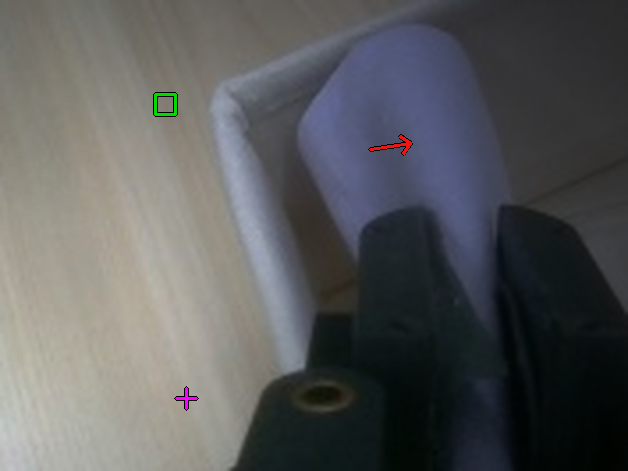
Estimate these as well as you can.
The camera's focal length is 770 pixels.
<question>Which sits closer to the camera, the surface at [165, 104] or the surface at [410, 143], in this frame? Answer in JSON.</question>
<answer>{"value": "surface at [410, 143]"}</answer>
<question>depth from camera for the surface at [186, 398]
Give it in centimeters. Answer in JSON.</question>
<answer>{"value_cm": 21.9}</answer>
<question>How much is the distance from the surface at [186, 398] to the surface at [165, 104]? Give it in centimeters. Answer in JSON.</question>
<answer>{"value_cm": 10.0}</answer>
